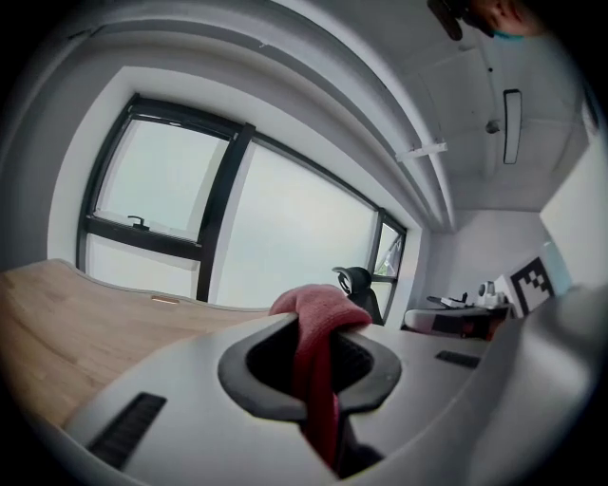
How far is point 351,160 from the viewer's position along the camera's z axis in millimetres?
980

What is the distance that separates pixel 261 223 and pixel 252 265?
1.042 feet

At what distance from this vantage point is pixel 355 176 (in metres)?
1.18

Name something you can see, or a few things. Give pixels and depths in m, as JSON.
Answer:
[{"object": "cloth", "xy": [319, 328], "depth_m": 0.076}]

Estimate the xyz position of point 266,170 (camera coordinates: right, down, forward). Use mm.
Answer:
(-274, -554, 1003)

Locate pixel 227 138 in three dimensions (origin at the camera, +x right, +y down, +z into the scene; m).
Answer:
(-0.501, -0.705, 0.767)

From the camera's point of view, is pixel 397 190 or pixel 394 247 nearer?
pixel 397 190

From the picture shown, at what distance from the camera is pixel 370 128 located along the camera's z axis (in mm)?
844

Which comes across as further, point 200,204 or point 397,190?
point 397,190

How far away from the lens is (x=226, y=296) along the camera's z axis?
3.063ft

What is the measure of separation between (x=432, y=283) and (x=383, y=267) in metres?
1.27

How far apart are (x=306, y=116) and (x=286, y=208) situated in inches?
26.32

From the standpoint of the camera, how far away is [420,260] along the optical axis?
2059 millimetres

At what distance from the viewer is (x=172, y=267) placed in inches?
28.14

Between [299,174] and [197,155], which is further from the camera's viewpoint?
[299,174]

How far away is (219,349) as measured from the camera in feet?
0.17

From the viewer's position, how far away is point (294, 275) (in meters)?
1.22

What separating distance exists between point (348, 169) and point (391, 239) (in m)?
1.69
